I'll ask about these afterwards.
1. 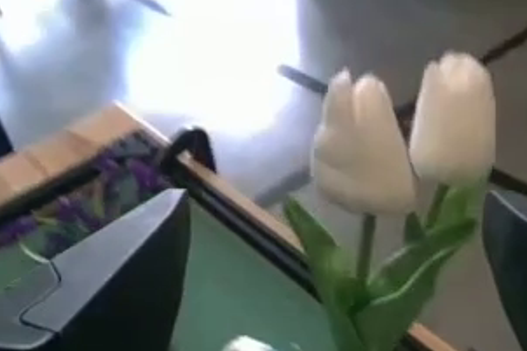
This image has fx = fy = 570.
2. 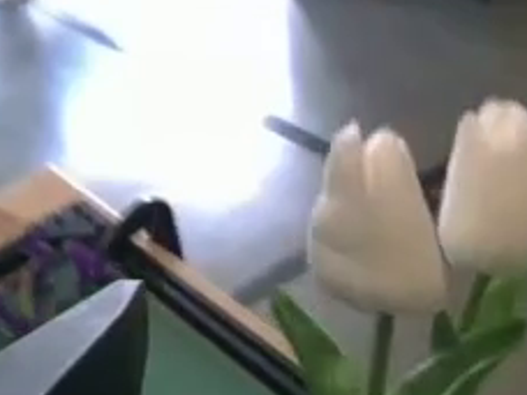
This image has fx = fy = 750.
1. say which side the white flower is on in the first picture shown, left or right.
Right
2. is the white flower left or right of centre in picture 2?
Right
